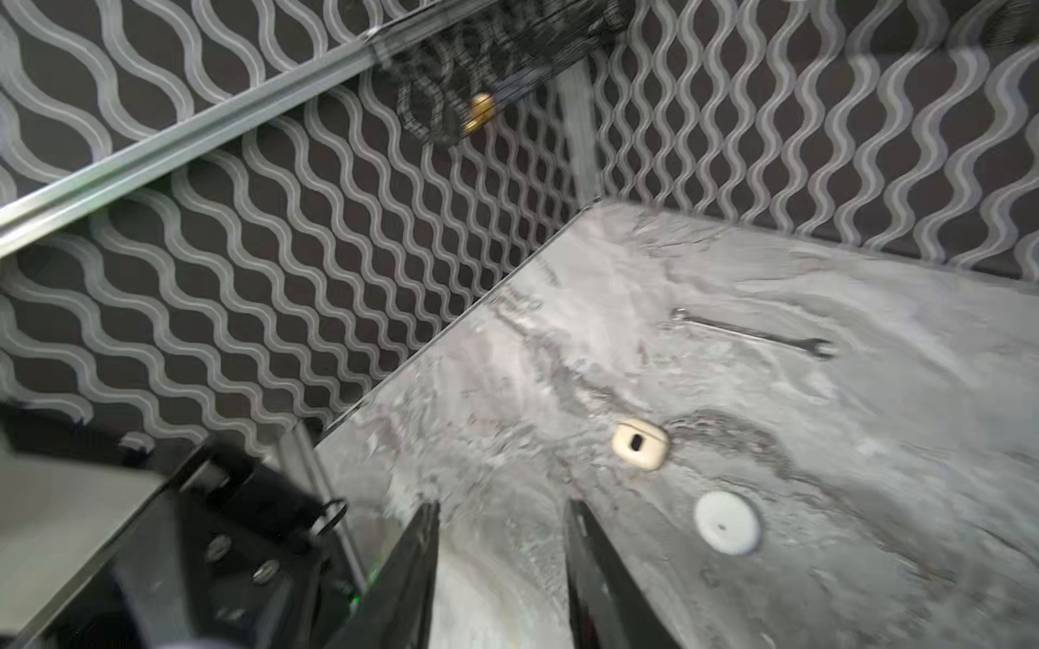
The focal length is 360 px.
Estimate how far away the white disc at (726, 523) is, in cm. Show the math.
True size ~ 4.9 cm
Edges: (707, 542), (747, 503)
Size in the image = sqrt((747 - 707)**2 + (542 - 503)**2) = 56 px
Depth = focal length * true size / size in the image = 360 * 4.9 / 56 = 31.5 cm
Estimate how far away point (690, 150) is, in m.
0.631
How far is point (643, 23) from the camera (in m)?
0.575
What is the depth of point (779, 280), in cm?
50.3
